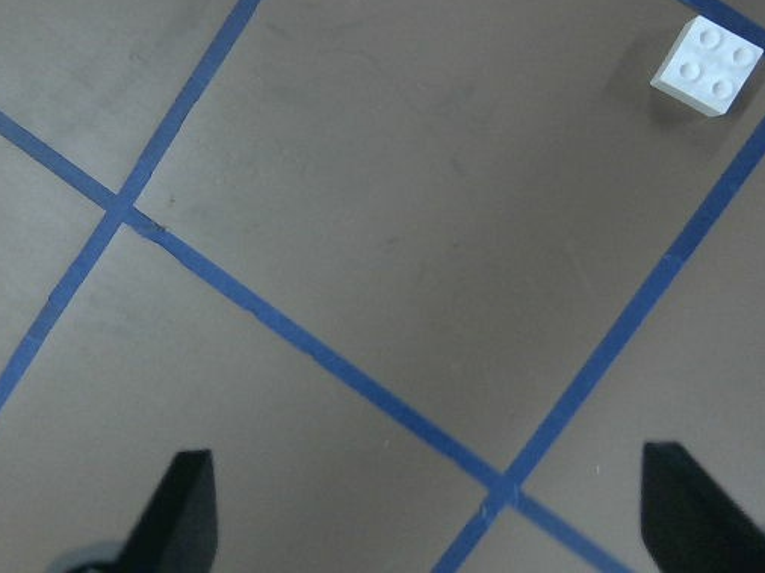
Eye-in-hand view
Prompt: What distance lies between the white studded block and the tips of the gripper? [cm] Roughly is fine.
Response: Approximately 23 centimetres.

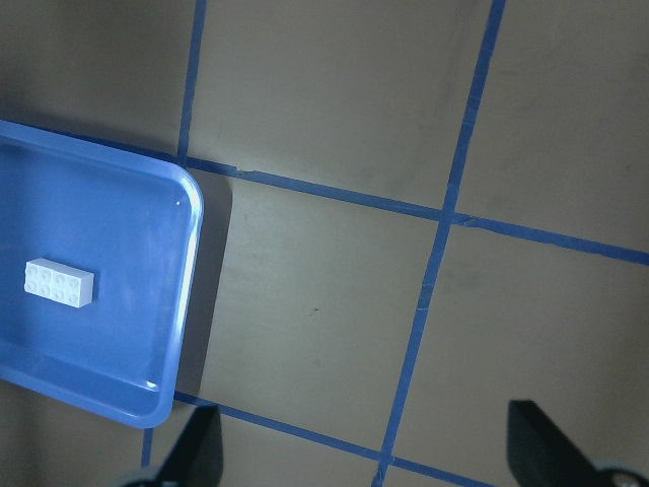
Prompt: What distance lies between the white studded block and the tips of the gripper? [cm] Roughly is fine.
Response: Approximately 42 centimetres.

